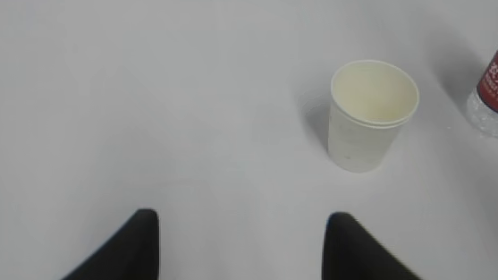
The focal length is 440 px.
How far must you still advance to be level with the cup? 9.4 inches.
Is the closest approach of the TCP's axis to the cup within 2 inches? No.
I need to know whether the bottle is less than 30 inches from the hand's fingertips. Yes.
